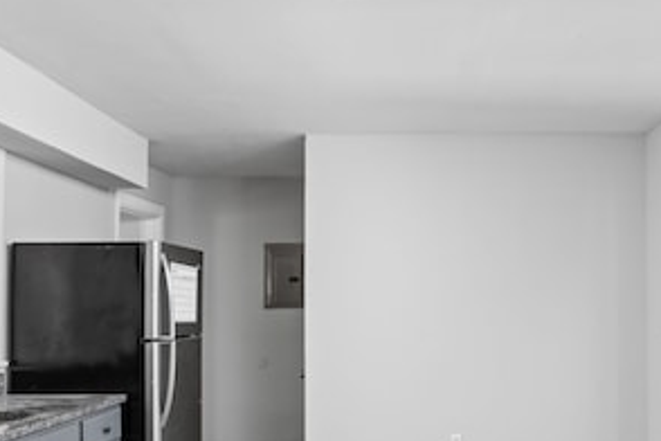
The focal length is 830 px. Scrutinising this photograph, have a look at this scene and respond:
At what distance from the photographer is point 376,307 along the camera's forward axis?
5.18 meters

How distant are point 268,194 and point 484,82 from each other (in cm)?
335

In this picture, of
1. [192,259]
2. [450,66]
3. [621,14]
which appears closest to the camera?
[621,14]

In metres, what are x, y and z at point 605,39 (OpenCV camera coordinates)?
(1.15, -0.75, 3.45)

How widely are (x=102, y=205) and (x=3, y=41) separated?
79.7 inches

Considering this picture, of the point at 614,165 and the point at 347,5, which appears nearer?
the point at 347,5

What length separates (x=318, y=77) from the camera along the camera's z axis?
4098 mm

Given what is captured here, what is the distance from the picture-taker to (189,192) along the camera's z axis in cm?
719

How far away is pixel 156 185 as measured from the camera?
22.1ft

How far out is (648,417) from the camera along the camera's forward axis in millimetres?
4906

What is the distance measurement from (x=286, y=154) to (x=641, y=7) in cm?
329

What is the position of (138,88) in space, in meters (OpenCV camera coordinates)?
(-0.94, -0.64, 4.38)

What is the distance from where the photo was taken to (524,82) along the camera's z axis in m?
4.09

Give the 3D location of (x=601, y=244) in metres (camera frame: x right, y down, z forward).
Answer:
(1.72, 0.15, 5.10)

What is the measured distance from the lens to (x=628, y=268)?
200 inches

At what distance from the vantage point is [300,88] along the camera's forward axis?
169 inches

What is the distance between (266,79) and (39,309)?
5.37ft

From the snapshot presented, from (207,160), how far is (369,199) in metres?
1.61

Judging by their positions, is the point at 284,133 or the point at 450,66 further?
the point at 284,133

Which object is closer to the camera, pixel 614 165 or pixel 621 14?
pixel 621 14

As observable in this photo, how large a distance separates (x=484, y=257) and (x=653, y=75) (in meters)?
1.65

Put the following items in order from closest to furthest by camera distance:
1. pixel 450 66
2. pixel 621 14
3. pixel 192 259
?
pixel 621 14, pixel 450 66, pixel 192 259

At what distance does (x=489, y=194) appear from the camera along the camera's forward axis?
5.20 m
